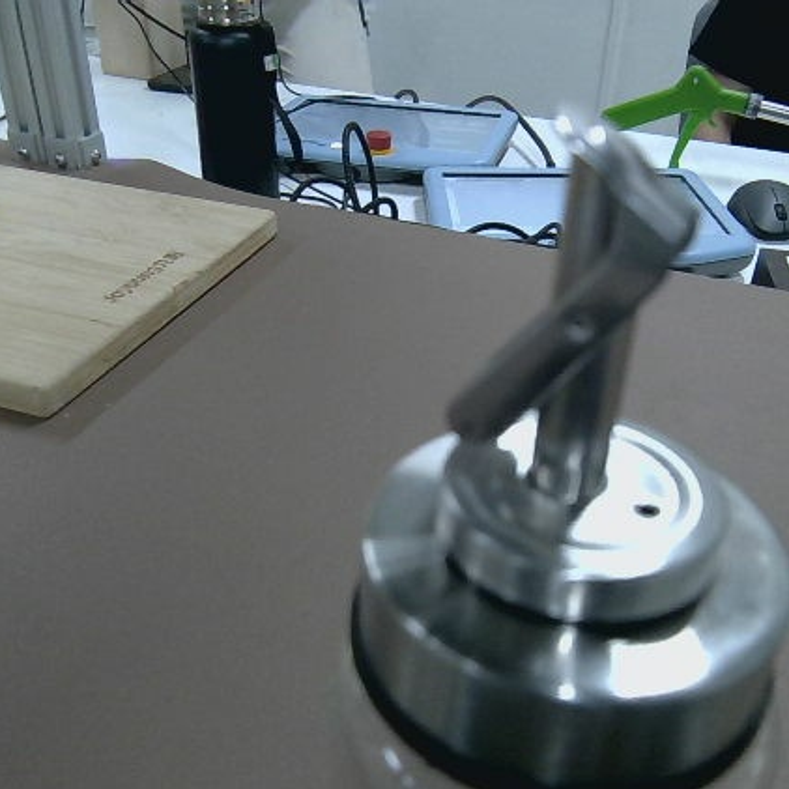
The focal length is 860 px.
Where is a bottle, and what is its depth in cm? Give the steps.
Position in the image: (232, 42)
Edges: (196, 102), (276, 97)
Apparent span = sqrt((276 - 196)^2 + (102 - 97)^2) = 80 px
Real span ≈ 7.0 cm
Depth = focal length * real span / apparent span = 860 * 7.0 / 80 = 75.2 cm
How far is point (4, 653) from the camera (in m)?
0.288
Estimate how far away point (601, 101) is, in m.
2.343
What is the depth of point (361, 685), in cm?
10.1
